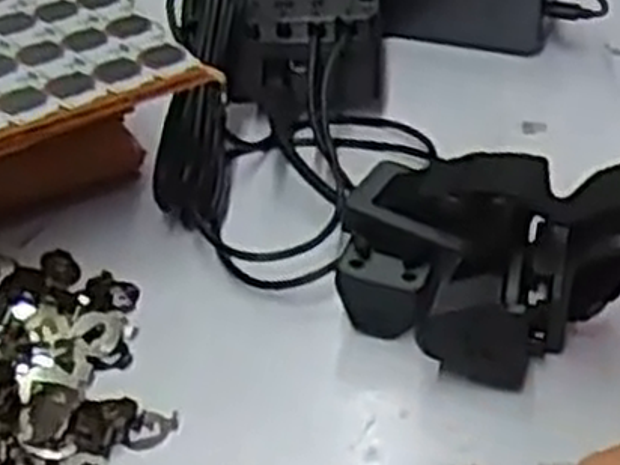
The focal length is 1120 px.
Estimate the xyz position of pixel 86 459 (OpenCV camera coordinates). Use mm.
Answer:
(-73, 75, 377)

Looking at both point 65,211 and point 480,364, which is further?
point 65,211

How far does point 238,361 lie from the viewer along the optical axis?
1.342ft

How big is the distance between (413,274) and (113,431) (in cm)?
11.5

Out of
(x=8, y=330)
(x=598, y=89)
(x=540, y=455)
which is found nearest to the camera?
(x=540, y=455)

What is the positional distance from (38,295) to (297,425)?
4.60 inches

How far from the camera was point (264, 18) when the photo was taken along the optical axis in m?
0.50

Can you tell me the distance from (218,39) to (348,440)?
0.642ft

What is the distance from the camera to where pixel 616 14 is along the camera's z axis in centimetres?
56.9

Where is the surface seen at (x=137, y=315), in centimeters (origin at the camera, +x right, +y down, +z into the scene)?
(-6.5, 3.1, 43.1)

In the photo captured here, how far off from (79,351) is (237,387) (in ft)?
0.19

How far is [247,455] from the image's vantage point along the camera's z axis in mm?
375

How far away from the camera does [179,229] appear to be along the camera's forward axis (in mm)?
465

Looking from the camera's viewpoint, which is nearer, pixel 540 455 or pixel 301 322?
pixel 540 455

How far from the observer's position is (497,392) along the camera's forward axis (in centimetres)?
39.0

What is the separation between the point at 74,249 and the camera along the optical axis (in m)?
0.46

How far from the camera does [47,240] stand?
18.45 inches

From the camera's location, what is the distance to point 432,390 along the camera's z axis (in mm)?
392

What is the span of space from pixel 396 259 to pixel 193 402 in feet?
0.28

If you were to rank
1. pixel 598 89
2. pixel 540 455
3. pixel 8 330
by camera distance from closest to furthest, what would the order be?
pixel 540 455, pixel 8 330, pixel 598 89

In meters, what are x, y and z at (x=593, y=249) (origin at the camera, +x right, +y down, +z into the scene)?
(0.091, 0.005, 0.357)

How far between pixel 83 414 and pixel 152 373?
0.03 m

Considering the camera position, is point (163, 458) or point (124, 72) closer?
point (163, 458)
